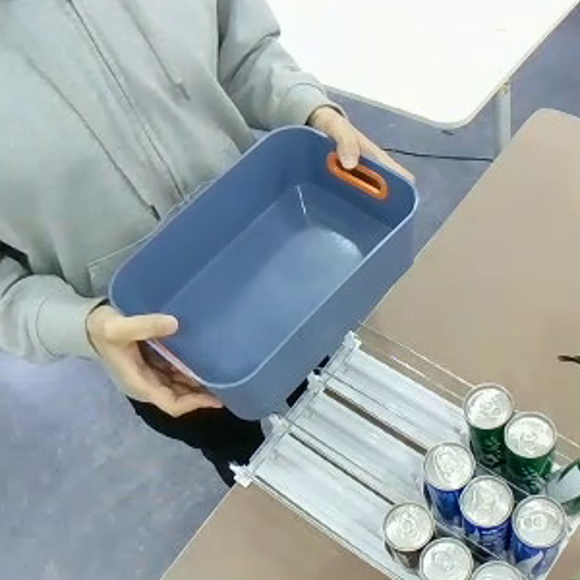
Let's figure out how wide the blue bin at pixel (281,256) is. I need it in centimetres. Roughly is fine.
Best guess: 27 centimetres.

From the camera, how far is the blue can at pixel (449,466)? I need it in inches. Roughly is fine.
27 inches from the camera.

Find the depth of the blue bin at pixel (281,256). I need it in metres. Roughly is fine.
It's about 0.76 metres away.

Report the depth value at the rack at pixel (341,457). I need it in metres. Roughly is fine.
It's 0.84 metres away.

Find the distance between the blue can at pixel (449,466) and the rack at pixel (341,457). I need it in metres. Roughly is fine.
~0.20 metres

